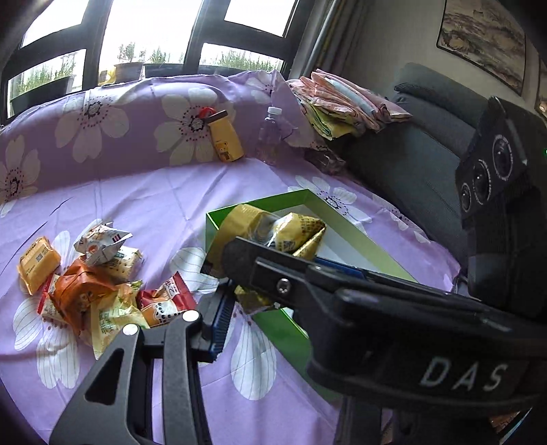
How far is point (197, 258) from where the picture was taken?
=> 28.2 centimetres.
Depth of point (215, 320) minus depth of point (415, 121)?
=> -59.7 centimetres.
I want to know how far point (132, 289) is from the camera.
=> 19.5 centimetres.
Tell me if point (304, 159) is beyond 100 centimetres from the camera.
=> No.
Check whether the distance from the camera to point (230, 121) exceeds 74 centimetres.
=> No.
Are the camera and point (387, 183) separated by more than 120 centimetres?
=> No.
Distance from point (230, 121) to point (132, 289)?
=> 49.5 centimetres.
